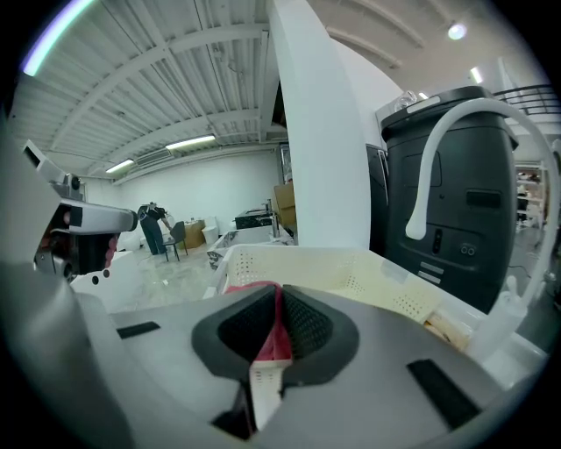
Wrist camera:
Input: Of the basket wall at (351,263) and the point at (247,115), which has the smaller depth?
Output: the basket wall at (351,263)
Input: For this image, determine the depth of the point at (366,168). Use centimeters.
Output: 41.2 cm
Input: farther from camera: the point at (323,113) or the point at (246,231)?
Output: the point at (246,231)
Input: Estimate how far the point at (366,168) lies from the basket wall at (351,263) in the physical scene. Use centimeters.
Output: 33.6 cm
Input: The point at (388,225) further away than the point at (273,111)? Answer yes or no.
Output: no
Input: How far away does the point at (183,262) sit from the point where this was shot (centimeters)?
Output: 233.2 cm
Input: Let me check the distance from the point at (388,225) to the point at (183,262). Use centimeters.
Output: 323.2 cm
